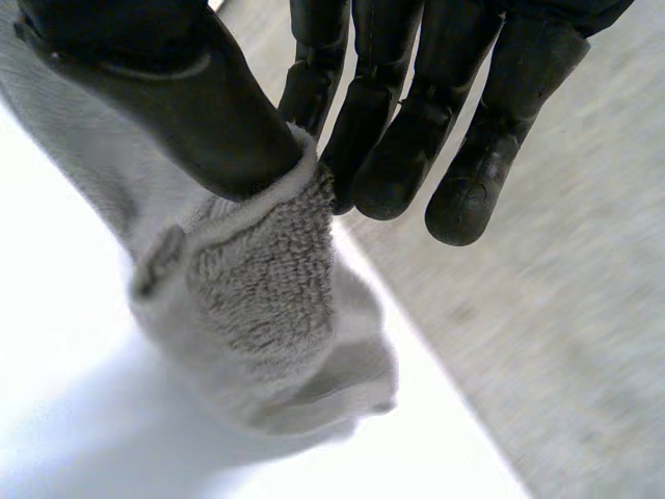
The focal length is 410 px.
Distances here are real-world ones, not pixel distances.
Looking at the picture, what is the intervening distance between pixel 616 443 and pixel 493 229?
0.950ft

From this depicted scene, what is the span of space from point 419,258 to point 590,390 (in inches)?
10.55

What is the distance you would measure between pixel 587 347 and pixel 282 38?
71.6cm

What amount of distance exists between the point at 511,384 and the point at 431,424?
160 millimetres

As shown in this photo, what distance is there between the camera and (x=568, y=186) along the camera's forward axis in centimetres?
51.7

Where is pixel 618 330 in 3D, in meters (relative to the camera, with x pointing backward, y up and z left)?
(-0.480, -0.099, -0.343)

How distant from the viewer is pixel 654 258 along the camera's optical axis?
468 mm

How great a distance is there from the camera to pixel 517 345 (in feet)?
1.75

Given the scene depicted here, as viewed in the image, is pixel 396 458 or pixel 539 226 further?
pixel 539 226

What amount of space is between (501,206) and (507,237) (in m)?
0.04

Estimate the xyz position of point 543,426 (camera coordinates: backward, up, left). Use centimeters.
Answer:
(-51.1, -22.7, -27.1)

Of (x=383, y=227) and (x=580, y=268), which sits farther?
(x=383, y=227)

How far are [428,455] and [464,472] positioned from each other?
0.223 feet

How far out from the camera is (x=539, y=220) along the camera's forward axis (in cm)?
53.1

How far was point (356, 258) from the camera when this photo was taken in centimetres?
62.4

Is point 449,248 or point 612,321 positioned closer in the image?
point 612,321

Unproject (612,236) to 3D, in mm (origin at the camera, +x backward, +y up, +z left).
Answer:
(-490, 12, -342)

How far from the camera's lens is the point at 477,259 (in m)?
0.57

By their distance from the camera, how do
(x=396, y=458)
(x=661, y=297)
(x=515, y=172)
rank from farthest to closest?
1. (x=515, y=172)
2. (x=661, y=297)
3. (x=396, y=458)

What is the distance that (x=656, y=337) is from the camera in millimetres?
461

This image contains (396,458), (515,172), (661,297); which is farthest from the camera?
(515,172)

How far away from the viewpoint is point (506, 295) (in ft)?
1.79

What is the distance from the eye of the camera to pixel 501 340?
54.3 centimetres
